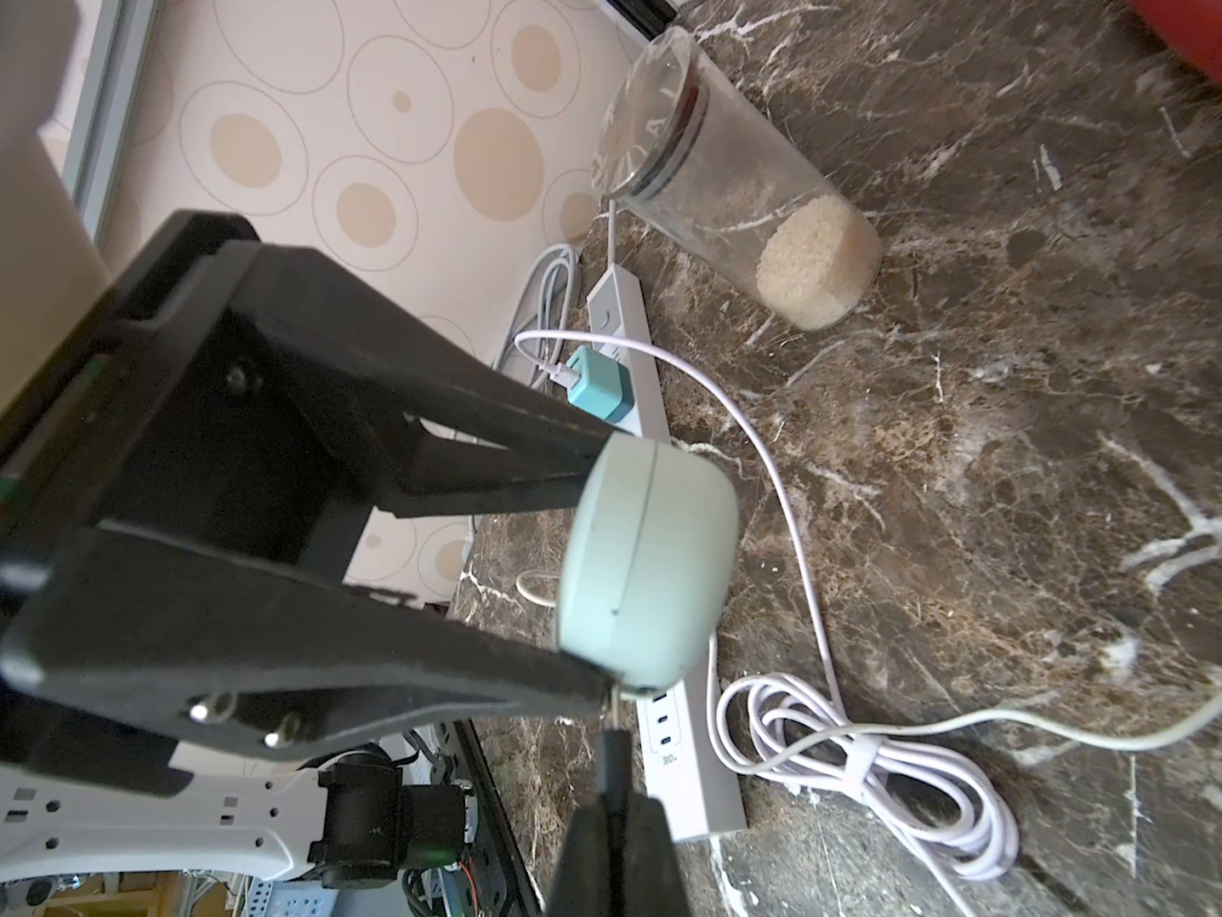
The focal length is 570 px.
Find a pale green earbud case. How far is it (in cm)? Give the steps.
Pixel: (647, 565)
Edges: (567, 546), (726, 591)
Apparent size = √((726 − 567)² + (591 − 546)²) = 165 px
Real size ≈ 2.6 cm
Depth = focal length × real size ÷ apparent size = 570 × 2.6 ÷ 165 = 9.0 cm
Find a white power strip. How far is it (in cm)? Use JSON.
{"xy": [629, 327], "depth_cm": 47.8}
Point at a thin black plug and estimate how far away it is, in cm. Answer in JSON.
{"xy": [611, 753], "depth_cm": 9.4}
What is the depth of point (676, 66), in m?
0.24
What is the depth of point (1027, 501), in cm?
23.4
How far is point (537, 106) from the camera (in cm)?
65.1
